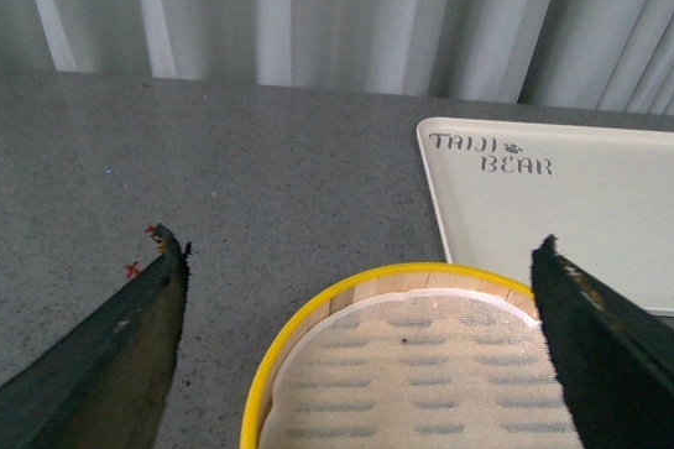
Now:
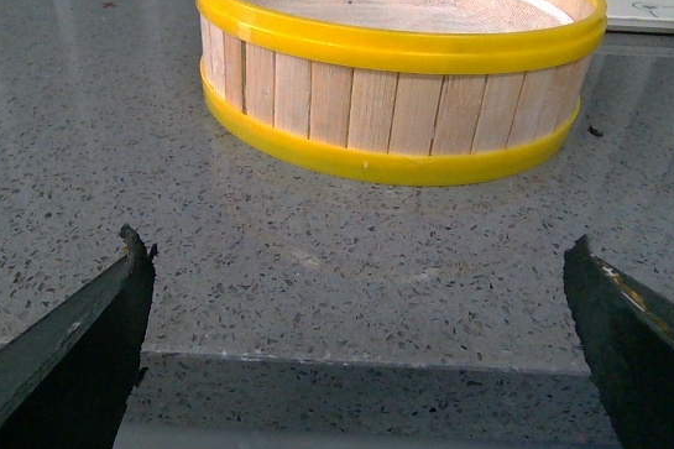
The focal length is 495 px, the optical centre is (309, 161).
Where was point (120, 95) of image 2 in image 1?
out of view
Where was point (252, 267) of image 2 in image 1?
out of view
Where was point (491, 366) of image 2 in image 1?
out of view
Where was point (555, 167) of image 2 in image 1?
out of view
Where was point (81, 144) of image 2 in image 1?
out of view
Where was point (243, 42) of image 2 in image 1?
out of view
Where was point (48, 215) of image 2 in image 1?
out of view
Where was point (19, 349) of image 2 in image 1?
on the gripper
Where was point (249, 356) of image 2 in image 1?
out of view
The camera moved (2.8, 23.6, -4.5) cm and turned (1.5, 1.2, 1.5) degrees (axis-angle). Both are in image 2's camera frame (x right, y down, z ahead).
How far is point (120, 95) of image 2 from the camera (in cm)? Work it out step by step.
Same point in image 1: out of view, so can't triangulate
Estimated depth: about 28.3 cm
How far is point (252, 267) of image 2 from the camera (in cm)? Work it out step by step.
Same point in image 1: out of view, so can't triangulate
Estimated depth: about 17.3 cm
